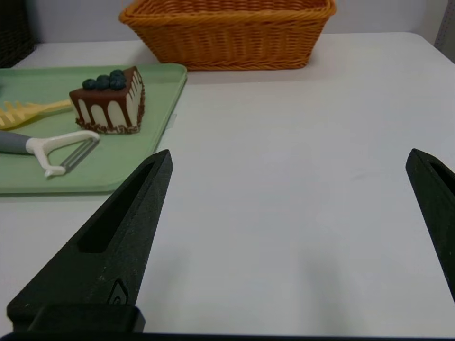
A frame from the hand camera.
To grasp the cake, the gripper must open about 3 inches.
